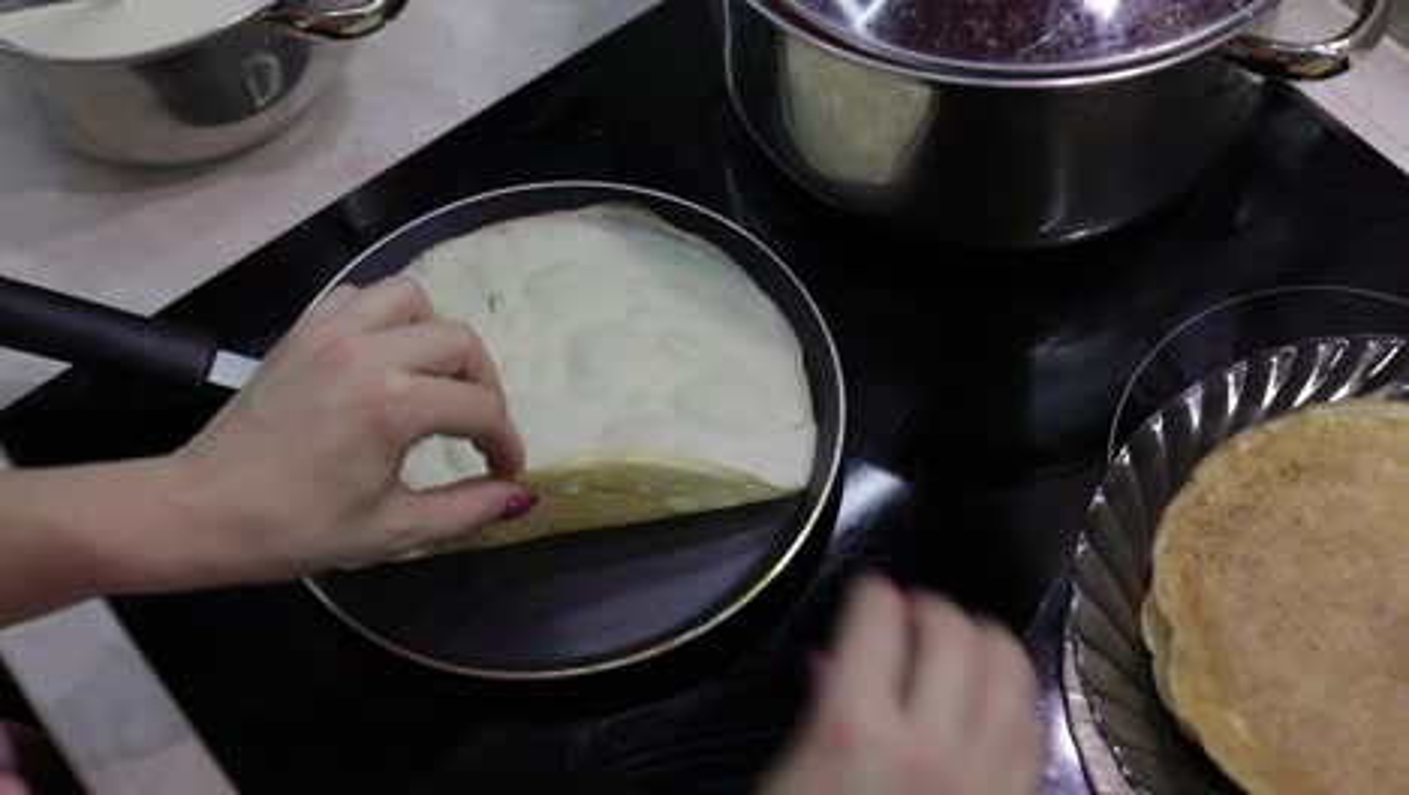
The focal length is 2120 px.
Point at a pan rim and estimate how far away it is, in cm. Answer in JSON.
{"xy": [712, 615], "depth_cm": 93.4}
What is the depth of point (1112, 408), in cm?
101.2
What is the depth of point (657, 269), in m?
1.02
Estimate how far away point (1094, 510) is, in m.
0.95
